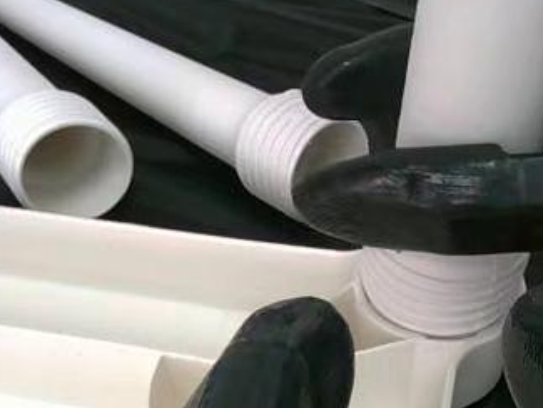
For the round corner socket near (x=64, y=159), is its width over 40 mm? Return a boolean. True
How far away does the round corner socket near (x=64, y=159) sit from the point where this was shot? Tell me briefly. Maybe 306 mm.
